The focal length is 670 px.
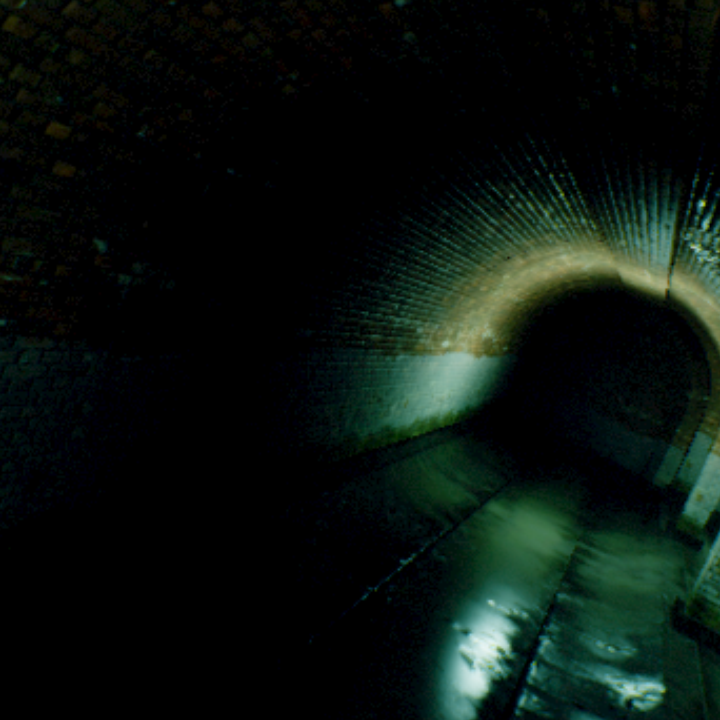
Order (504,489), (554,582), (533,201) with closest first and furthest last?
(533,201) → (554,582) → (504,489)

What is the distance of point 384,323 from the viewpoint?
8422 millimetres

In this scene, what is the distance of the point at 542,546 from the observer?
11591 mm

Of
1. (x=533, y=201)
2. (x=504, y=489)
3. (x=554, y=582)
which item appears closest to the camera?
(x=533, y=201)

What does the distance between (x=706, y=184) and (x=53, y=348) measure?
4.50 meters

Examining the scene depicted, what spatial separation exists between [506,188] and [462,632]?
4.82m

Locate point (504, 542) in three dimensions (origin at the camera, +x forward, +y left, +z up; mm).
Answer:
(11036, -2281, -2866)

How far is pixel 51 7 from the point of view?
256 cm

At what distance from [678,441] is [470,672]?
1303cm

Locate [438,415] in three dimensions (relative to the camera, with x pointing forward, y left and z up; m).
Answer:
(13.16, -1.51, -1.04)

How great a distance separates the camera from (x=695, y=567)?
1231 cm

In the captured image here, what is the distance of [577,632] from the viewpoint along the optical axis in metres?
8.56

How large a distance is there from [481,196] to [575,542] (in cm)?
804

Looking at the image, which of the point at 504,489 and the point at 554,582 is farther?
the point at 504,489

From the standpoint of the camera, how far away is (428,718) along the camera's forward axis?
6.01 m

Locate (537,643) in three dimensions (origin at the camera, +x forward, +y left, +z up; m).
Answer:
(7.91, -2.00, -3.17)

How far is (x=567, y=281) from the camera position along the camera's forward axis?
14.1 m

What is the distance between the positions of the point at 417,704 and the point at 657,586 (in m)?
5.88

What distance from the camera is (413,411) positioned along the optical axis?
1148cm

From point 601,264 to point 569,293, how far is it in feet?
13.7

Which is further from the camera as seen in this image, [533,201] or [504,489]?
[504,489]

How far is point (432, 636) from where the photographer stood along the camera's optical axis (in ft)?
24.1

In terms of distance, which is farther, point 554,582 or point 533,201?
point 554,582
